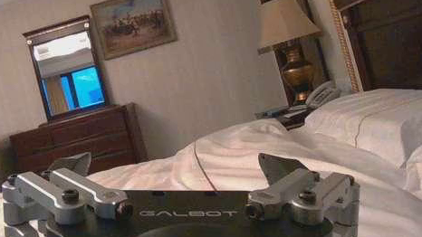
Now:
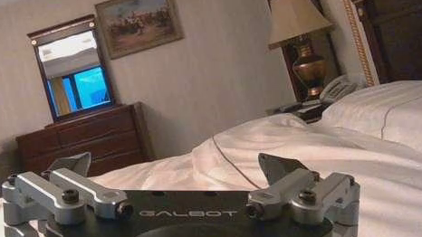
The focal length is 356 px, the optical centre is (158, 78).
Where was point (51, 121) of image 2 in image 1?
[44, 120]
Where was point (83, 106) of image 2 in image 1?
[78, 105]
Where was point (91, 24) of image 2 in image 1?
[86, 25]
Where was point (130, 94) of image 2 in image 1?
[124, 95]
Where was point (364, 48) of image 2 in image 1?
[350, 55]
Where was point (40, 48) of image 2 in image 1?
[35, 47]
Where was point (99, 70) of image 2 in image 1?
[93, 70]
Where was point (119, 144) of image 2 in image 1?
[111, 144]
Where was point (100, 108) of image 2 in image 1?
[94, 108]
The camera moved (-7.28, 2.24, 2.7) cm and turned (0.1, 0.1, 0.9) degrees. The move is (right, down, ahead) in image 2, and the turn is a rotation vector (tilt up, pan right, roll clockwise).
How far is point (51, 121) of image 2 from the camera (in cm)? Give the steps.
Match in image 1: (44, 120)
Lens distortion: small
With the camera's turn undone = (44, 120) rotated by (-0.1, -0.1, -0.9) degrees = (44, 122)
Parallax in x = 44 − 51 = -7 px, too small to triangulate
Depth by eye ≈ 376.3 cm
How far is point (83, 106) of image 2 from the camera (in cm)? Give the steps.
Match in image 1: (78, 105)
Lens distortion: small
With the camera's turn undone = (78, 105) rotated by (-0.1, -0.1, -0.9) degrees = (78, 107)
Parallax in x = 78 − 83 = -5 px, too small to triangulate
Depth by eye ≈ 372.9 cm
